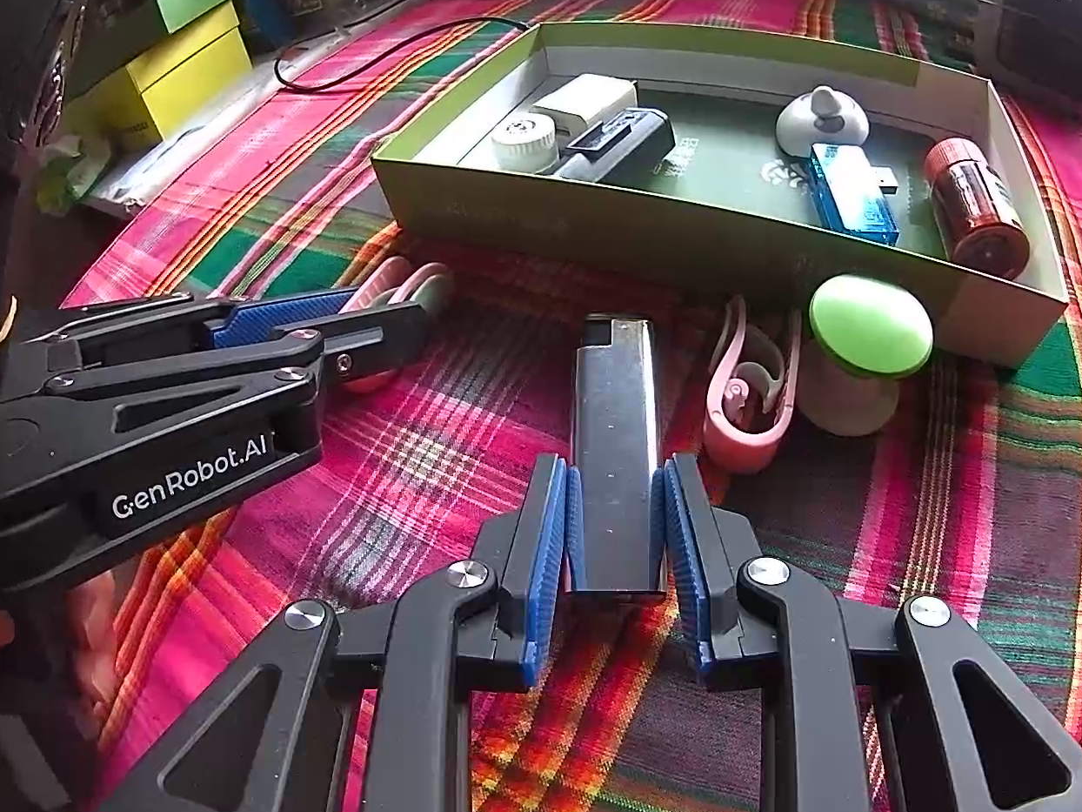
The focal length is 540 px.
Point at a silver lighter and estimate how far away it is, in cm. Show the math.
Location: (615, 432)
Endpoints: (572, 457), (659, 455)
Span in the image = sqrt((659 - 572)**2 + (457 - 455)**2) = 87 px
Physical span ~ 2.0 cm
Distance from the camera = focal length * physical span / span in the image = 540 * 2.0 / 87 = 12.4 cm
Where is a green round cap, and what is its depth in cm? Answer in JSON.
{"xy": [870, 328], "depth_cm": 11.9}
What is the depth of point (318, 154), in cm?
26.5
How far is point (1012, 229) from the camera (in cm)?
13.5
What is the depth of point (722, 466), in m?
0.13
